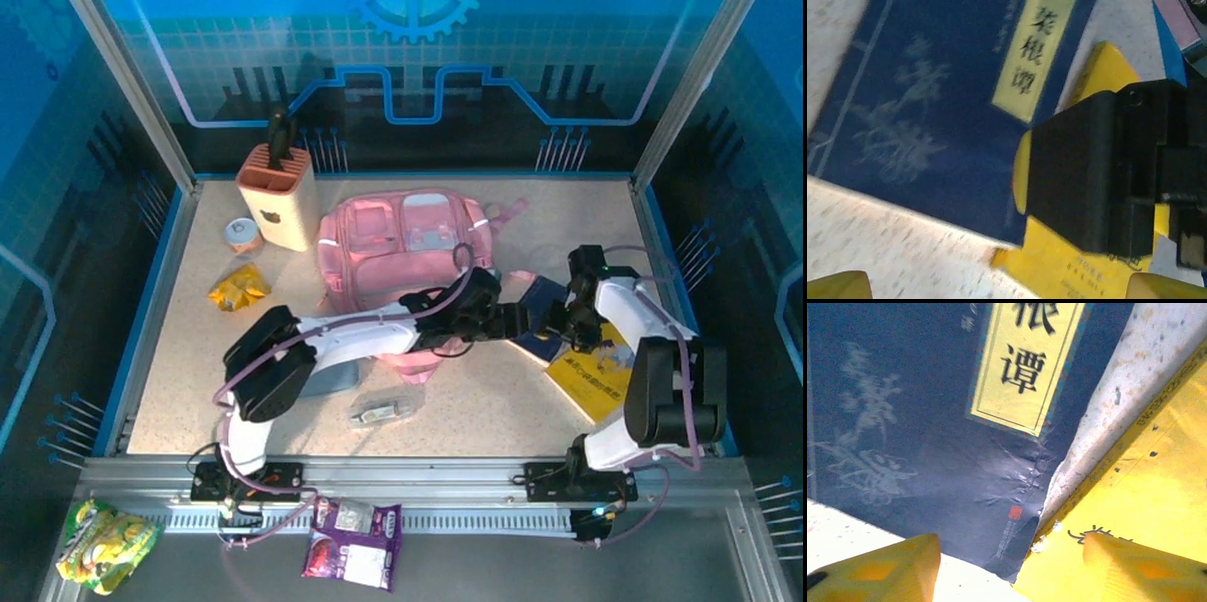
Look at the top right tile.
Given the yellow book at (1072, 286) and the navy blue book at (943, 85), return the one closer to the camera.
the navy blue book
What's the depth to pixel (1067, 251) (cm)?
27 cm
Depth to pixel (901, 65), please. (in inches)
8 in
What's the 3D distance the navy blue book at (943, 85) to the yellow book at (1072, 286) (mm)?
164 mm
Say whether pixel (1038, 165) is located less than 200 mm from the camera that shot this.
yes
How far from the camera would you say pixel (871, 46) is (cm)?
19 cm
